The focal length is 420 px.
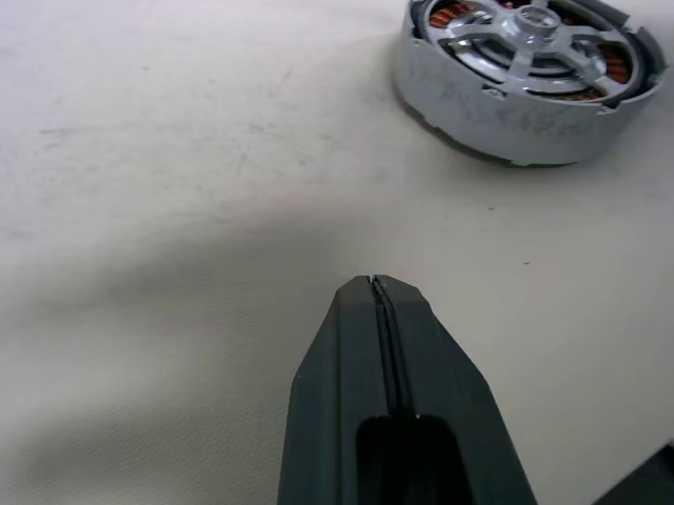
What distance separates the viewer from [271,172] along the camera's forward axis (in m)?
0.14

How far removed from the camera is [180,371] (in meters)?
0.10

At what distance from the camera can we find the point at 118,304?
10.4cm

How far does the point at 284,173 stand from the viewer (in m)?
0.14

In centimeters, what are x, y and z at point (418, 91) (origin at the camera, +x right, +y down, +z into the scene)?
(3.0, -5.9, 15.1)

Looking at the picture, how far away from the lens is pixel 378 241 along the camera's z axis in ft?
0.40

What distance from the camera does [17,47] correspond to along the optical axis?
0.16 m

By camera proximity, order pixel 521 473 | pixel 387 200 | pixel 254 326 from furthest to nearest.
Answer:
pixel 387 200 → pixel 254 326 → pixel 521 473

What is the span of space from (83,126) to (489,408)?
0.495ft

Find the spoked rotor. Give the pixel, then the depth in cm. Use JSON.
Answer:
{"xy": [532, 27], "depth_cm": 14.4}

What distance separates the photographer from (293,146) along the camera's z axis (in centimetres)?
14.3

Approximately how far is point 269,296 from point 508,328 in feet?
0.21

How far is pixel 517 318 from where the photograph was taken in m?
0.11

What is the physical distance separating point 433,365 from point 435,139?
0.355ft

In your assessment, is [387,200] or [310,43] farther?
[310,43]

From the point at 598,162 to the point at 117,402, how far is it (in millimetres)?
173

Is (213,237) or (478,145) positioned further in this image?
(478,145)

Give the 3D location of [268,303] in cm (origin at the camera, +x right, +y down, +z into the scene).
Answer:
(-1.8, 1.3, 10.7)
